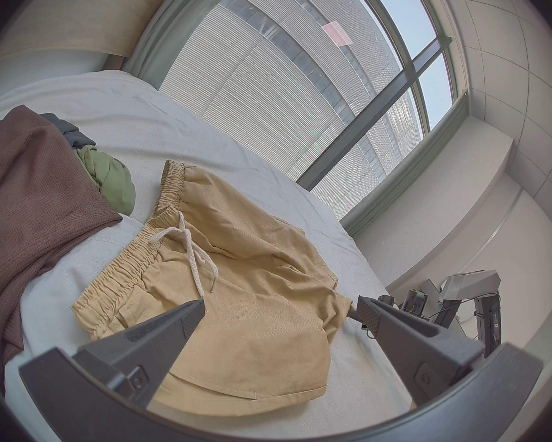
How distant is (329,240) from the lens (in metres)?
0.78

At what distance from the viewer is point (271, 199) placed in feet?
2.00

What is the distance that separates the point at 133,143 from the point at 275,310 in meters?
0.43

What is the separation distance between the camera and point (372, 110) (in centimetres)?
114.3

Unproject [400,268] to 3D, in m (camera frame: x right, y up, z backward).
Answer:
(1.422, -0.544, -1.547)

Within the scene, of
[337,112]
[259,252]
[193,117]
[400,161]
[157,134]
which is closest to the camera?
[259,252]

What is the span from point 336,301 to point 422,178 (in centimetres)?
228.9

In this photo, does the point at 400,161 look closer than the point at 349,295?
No

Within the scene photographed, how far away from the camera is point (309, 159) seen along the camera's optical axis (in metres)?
1.42

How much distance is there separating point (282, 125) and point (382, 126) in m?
1.00

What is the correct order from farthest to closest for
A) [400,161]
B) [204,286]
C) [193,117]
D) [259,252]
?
[400,161] → [193,117] → [259,252] → [204,286]

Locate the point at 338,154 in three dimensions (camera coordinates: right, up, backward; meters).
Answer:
(0.538, 0.571, -1.304)

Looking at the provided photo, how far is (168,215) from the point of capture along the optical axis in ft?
0.61

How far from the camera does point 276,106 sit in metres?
1.03

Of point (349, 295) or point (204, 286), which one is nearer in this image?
point (204, 286)

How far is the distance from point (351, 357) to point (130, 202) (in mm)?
495

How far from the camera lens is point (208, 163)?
451 millimetres

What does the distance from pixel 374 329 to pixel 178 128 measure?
0.69 metres

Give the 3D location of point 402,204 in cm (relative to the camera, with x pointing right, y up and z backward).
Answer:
(158.6, 20.4, -173.3)

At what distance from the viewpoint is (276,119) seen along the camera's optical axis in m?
1.09

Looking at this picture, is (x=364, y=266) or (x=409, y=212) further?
(x=409, y=212)

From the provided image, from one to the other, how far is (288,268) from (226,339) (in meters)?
0.18

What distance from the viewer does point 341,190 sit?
166.0 cm
